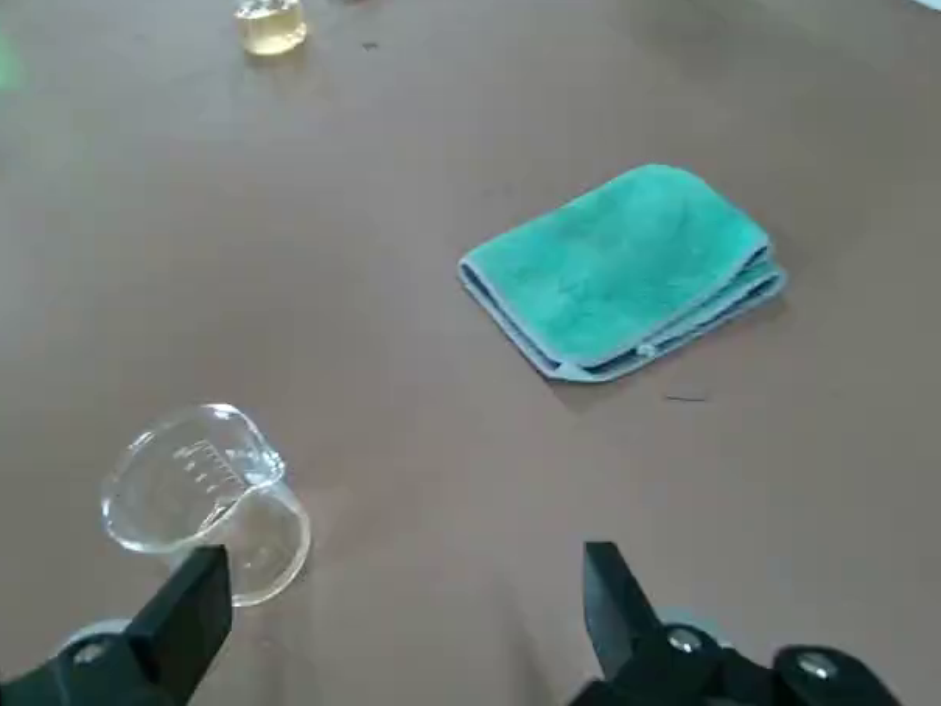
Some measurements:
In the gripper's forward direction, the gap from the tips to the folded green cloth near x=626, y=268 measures 18 cm.
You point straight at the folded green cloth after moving 11 cm to the right and 7 cm up.
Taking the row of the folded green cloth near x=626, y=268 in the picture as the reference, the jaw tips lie below it.
